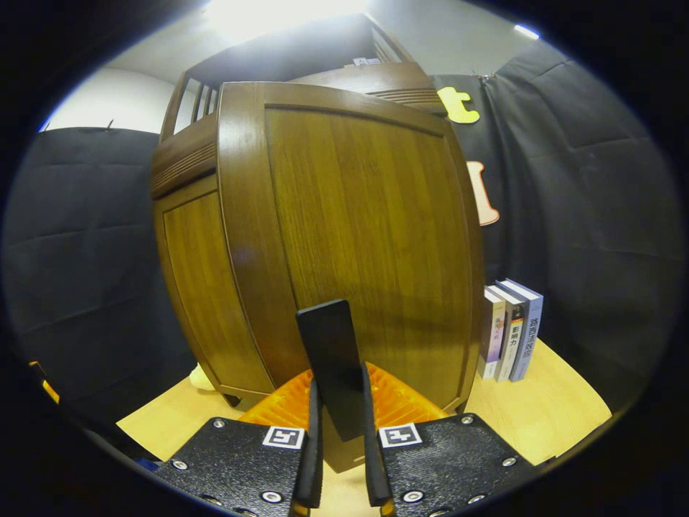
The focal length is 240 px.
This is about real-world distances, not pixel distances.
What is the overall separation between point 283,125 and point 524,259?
1.826 feet

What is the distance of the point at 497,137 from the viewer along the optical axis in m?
0.366

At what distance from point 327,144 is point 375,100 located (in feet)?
0.203

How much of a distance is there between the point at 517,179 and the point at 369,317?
518 millimetres

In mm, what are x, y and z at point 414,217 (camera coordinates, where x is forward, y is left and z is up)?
(133, -42, 28)

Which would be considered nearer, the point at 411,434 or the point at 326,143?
the point at 411,434

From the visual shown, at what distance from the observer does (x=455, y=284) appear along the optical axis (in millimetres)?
148

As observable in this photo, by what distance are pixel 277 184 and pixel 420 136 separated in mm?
104

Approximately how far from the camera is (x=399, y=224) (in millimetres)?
130

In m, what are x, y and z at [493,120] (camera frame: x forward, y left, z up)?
(0.363, -0.353, 0.372)

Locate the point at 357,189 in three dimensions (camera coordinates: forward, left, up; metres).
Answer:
(0.120, -0.007, 0.042)

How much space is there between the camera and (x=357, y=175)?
11.9 centimetres

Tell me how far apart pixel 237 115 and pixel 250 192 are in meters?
0.053

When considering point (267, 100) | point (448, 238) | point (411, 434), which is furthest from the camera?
point (448, 238)

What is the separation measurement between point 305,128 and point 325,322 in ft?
0.371

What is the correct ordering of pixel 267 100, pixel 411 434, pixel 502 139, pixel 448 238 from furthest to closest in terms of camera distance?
pixel 502 139 → pixel 448 238 → pixel 267 100 → pixel 411 434

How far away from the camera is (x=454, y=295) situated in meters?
0.149

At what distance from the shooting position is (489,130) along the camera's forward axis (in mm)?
366

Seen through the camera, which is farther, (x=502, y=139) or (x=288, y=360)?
(x=502, y=139)

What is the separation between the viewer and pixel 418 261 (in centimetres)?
13.6

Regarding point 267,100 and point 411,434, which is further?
point 267,100

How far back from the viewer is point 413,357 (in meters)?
0.138

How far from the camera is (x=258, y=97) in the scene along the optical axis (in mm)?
90
